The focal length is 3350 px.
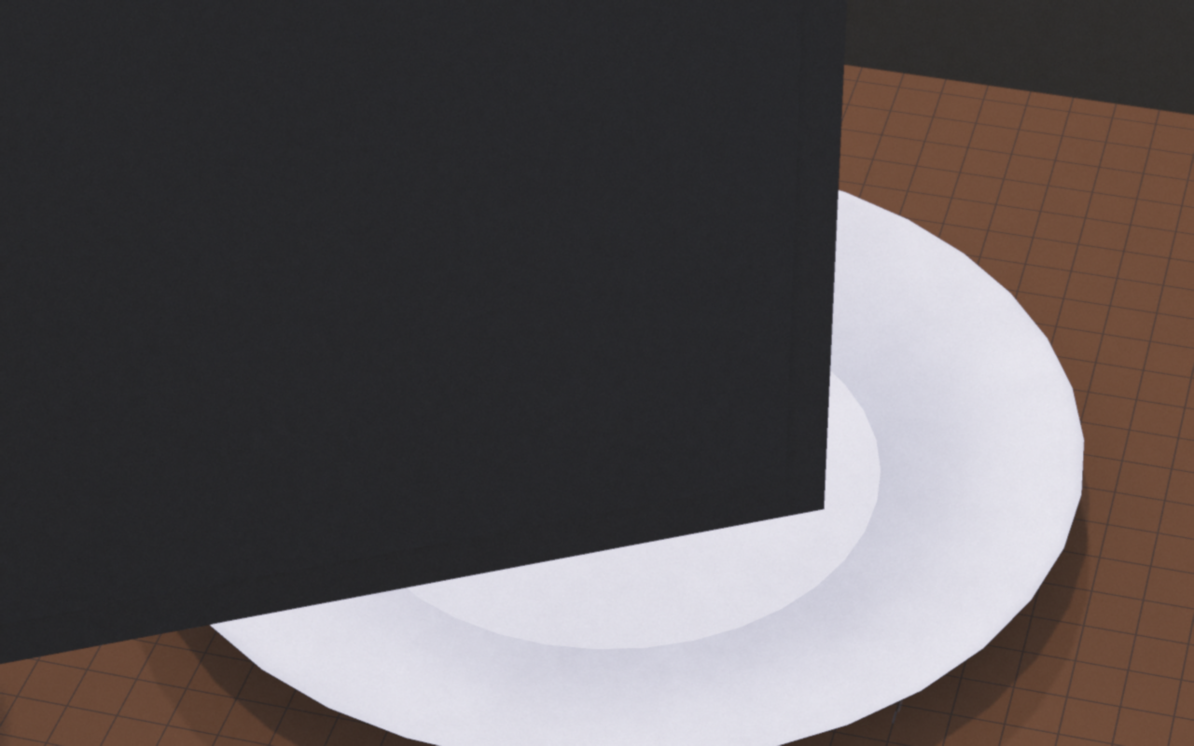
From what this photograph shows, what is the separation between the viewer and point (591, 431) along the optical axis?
26.47 inches

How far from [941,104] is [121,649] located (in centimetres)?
34.2

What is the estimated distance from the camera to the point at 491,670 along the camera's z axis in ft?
2.815

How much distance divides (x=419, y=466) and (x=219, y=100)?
100 mm

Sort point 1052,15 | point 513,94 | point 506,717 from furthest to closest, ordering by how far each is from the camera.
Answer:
point 1052,15 → point 506,717 → point 513,94

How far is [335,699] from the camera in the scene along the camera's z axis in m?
0.840

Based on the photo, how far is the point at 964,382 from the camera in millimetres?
943

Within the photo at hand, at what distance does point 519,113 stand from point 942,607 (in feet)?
0.957

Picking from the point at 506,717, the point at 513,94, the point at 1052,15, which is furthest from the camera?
the point at 1052,15

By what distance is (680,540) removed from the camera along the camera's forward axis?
90.5cm

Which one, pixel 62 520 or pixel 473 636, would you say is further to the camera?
pixel 473 636

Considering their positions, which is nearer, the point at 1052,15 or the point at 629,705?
the point at 629,705

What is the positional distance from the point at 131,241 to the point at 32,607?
8.9 cm

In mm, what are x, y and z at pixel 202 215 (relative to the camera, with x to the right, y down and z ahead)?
(-72, -29, 615)

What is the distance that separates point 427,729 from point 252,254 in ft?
0.780

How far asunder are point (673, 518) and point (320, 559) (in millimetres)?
74

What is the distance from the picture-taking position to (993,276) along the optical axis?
3.283 ft

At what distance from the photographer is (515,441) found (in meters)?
0.669

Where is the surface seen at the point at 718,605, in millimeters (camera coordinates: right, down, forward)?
(32, 61, 884)

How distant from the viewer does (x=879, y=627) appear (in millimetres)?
866

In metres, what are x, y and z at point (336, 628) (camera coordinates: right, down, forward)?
(-0.068, 0.066, 0.867)

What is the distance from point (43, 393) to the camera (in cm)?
63.0
